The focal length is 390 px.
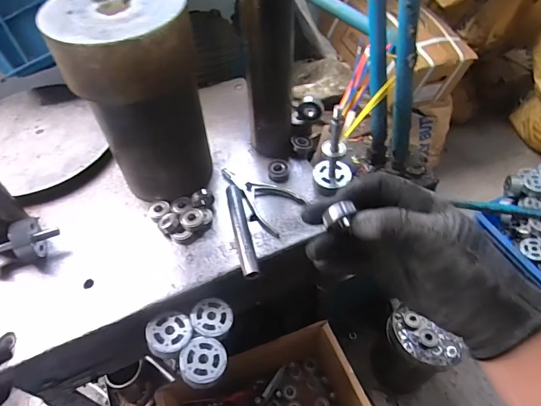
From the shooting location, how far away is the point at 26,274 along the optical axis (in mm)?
504

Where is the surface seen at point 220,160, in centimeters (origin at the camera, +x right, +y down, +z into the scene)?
(-7.8, -6.7, 60.9)

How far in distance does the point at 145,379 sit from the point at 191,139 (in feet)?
1.748

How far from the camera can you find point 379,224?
28.5cm

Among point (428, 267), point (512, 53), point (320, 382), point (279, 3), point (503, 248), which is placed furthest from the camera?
point (512, 53)

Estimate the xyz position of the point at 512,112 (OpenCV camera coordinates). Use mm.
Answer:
(812, -305, 1325)

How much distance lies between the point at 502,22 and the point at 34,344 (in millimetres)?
1219

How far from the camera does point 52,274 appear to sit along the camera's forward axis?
50.1 centimetres

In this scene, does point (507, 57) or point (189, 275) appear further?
point (507, 57)

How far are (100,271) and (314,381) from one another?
0.510m

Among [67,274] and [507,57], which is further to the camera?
[507,57]

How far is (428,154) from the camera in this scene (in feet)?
3.654

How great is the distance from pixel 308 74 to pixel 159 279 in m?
0.654

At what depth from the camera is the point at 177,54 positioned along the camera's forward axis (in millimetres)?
400

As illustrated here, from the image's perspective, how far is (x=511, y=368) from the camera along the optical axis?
279mm

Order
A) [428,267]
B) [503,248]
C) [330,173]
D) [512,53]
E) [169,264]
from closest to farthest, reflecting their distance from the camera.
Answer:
[428,267]
[169,264]
[330,173]
[503,248]
[512,53]

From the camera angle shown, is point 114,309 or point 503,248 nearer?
point 114,309

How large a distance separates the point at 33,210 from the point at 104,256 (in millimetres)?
137

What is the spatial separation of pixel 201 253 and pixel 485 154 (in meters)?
1.066

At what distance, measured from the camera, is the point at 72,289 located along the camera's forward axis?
0.485 metres

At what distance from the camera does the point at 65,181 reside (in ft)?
1.886

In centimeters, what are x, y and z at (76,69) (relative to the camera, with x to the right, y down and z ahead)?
(-19.0, -13.1, 37.6)

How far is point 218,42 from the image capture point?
0.867 metres
